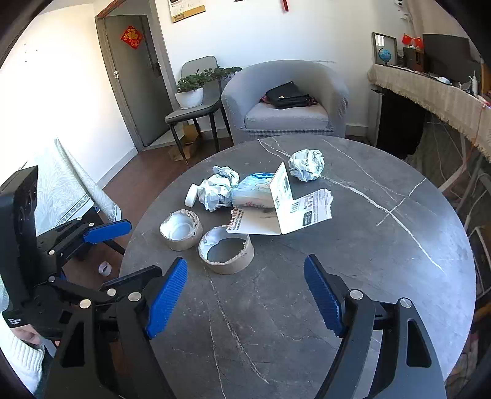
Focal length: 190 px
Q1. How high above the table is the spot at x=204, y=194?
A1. Approx. 2.4 centimetres.

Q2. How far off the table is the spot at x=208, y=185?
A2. Approx. 2.8 centimetres.

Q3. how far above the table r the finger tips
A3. Approx. 4.6 centimetres.

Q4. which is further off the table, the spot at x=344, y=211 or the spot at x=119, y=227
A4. The spot at x=119, y=227.

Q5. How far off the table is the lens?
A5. Approx. 16.1 centimetres.

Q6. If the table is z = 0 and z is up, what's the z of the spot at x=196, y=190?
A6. Approx. 2.3 centimetres.

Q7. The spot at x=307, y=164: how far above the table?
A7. Approx. 2.9 centimetres.

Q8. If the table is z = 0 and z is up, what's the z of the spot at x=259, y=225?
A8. Approx. 2.0 centimetres.

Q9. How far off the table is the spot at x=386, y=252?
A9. Approx. 0.0 centimetres.

